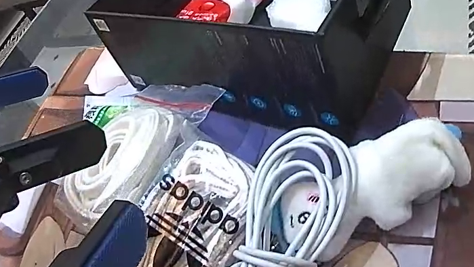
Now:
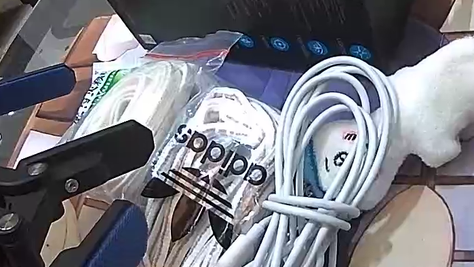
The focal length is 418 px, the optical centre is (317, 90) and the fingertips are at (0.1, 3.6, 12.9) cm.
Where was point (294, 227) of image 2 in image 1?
out of view
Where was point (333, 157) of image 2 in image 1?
[297, 215]
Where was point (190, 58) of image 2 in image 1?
[177, 108]
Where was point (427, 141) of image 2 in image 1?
[380, 209]
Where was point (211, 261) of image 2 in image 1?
out of view
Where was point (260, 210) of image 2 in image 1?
[231, 257]
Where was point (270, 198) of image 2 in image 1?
[240, 249]
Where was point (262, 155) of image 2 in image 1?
[235, 207]
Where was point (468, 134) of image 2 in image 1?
[419, 201]
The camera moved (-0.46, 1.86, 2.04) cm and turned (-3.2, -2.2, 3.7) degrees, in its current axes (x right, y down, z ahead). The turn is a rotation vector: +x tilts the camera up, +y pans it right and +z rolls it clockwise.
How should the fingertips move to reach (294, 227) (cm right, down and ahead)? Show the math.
Same point in image 1: out of view, so can't triangulate
Depth: about 13.3 cm
Right of the camera: about -0.8 cm
Down from the camera: about 4.5 cm
Offset = (right, down, depth) - fingertips = (-0.8, 4.5, 13.3) - (0.1, 3.6, 12.9) = (-0.9, 0.9, 0.4) cm
Between the fingers? yes
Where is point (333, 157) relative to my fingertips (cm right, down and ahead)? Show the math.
Same point in image 1: (297, 215)
Lens distortion: too large to triangulate
Depth: about 15.5 cm
Right of the camera = (x - centre x) * depth / focal length = (333 - 317) * 15.5 / 418 = 0.6 cm
Down from the camera = (y - centre y) * depth / focal length = (157 - 90) * 15.5 / 418 = 2.5 cm
Offset = (right, down, depth) - fingertips = (0.6, 2.5, 15.5) - (0.1, 3.6, 12.9) = (0.5, -1.1, 2.6) cm
Between the fingers? no
